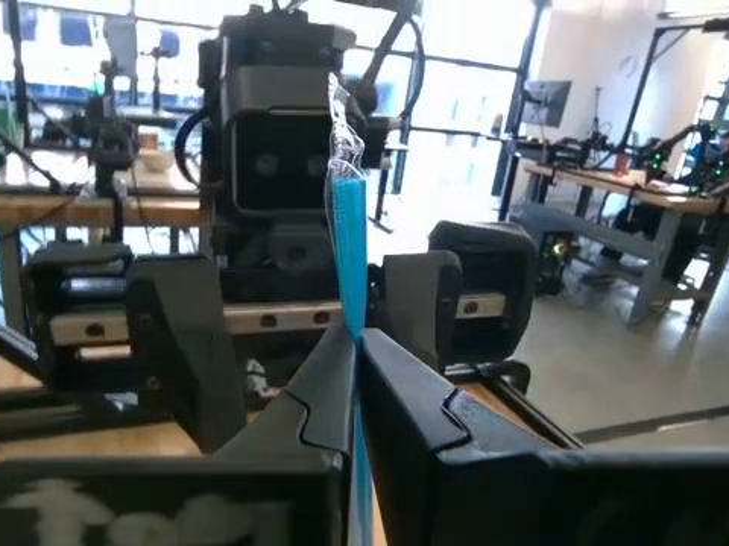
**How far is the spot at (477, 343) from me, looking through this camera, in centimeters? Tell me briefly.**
Looks like 21 cm.

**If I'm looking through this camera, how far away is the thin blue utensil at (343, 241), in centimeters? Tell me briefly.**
Approximately 10 cm.

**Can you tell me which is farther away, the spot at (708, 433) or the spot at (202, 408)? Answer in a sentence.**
It would be the spot at (708, 433).

